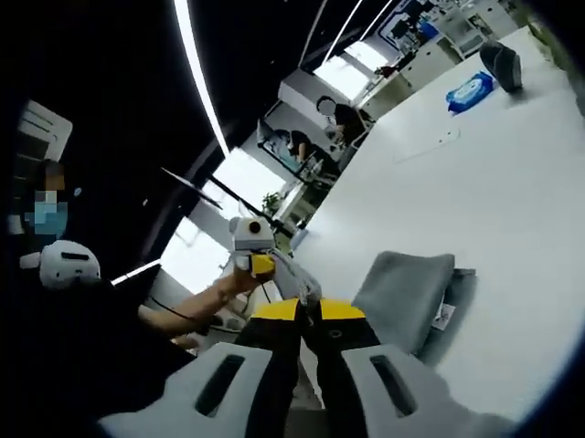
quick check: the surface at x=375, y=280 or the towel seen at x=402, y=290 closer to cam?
The towel seen at x=402, y=290.
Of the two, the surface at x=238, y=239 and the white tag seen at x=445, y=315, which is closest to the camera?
The white tag seen at x=445, y=315.
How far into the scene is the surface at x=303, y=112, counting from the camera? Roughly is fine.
4475 mm.
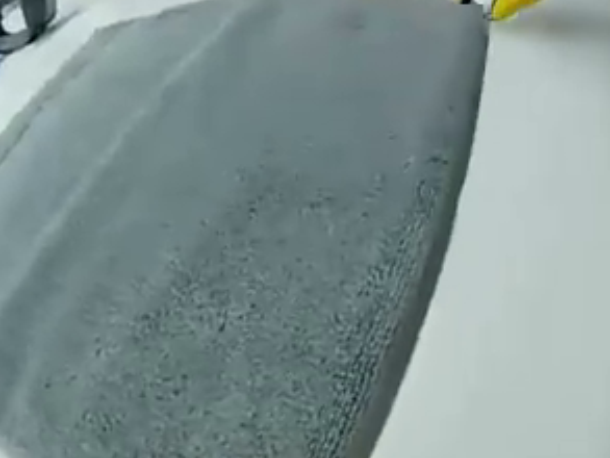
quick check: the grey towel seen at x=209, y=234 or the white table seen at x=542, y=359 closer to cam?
The white table.
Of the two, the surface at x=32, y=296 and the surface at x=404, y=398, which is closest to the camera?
The surface at x=404, y=398.
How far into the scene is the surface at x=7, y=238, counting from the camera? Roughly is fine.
221 mm.
